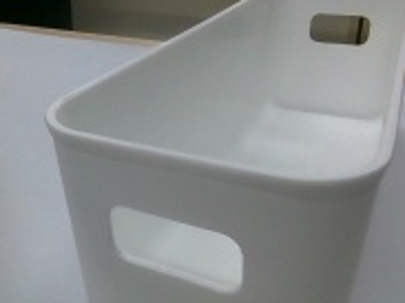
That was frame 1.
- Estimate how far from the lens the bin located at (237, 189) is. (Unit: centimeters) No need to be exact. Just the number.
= 12
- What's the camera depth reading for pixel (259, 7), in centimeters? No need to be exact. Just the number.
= 33
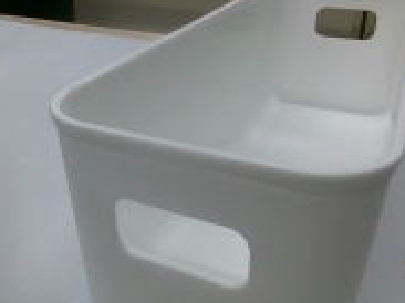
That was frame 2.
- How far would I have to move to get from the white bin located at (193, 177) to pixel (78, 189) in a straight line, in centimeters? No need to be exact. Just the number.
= 4
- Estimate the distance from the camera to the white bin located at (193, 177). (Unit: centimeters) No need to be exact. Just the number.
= 12
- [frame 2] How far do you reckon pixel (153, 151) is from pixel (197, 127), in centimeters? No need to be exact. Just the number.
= 14
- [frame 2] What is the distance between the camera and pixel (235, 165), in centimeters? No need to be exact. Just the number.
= 11
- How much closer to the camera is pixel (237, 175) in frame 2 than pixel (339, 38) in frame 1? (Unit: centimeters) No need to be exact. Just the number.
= 143
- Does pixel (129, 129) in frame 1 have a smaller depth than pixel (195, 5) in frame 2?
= Yes.
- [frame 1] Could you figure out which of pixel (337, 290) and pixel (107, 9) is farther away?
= pixel (107, 9)
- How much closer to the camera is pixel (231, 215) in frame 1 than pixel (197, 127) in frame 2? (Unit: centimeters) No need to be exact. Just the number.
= 13
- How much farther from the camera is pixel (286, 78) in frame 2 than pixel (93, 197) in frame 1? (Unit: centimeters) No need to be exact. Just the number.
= 24
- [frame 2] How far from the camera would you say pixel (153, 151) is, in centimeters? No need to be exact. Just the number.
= 12
